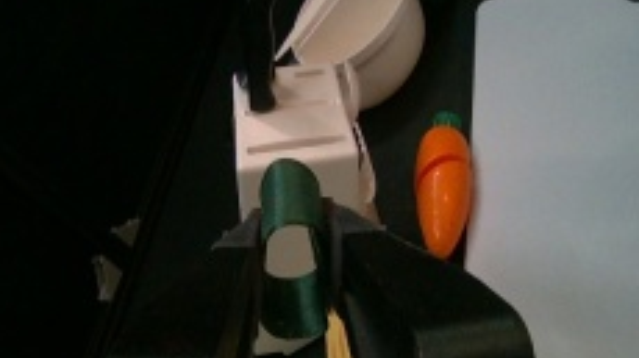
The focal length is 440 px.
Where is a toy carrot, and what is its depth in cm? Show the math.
Location: (443, 187)
Edges: (415, 185), (470, 185)
Size in pixels = 470 - 415 = 55 px
True size ≈ 3.5 cm
Depth = focal length * true size / size in pixels = 440 * 3.5 / 55 = 28.0 cm
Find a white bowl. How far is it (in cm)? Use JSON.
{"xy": [365, 20], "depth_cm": 38.7}
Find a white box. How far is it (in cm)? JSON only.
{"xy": [304, 131], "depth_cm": 23.9}
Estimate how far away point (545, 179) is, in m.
0.279
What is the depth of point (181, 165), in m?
0.566
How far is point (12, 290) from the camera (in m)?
0.419
